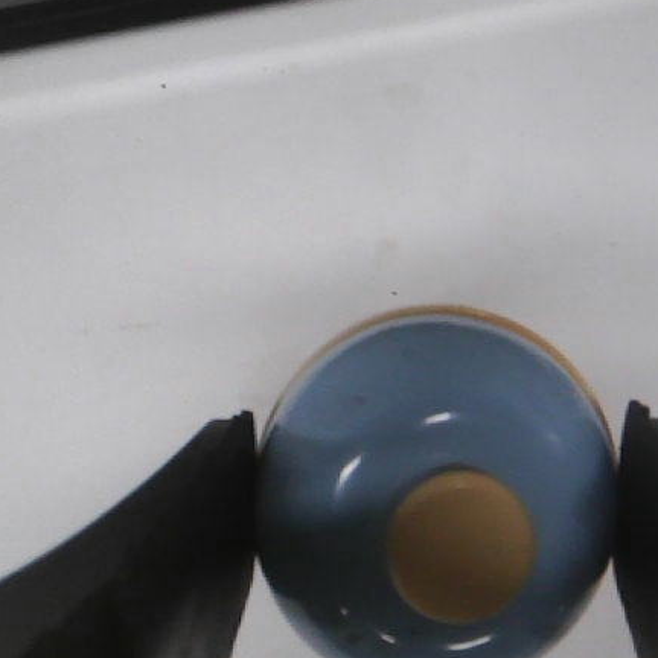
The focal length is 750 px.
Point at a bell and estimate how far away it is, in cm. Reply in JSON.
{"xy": [436, 498], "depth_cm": 9.6}
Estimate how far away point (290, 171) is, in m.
0.229
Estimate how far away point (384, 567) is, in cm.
9.8
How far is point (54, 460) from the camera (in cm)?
21.5
